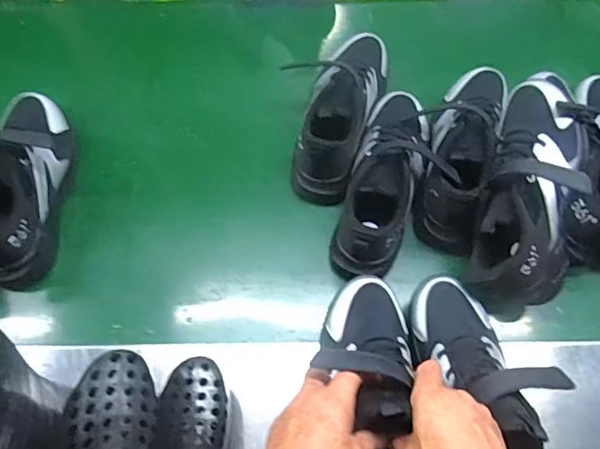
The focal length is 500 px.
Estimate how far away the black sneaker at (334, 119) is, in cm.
67.9
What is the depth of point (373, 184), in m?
0.59
